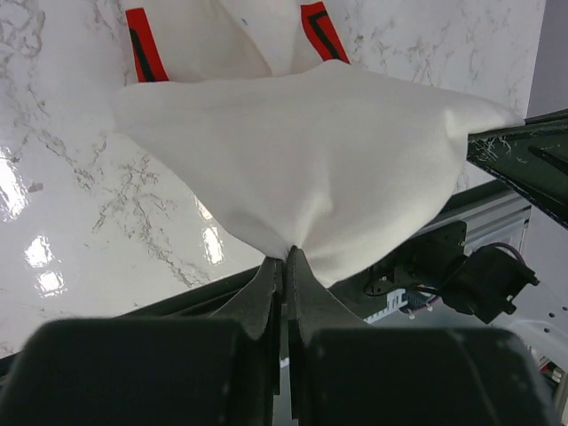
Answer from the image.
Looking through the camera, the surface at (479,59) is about 478 millimeters away.
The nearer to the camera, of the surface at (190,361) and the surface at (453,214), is the surface at (190,361).
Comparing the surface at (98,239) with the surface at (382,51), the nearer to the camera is the surface at (98,239).
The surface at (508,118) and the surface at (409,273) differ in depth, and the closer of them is the surface at (508,118).
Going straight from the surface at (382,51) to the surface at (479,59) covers 181 millimeters.
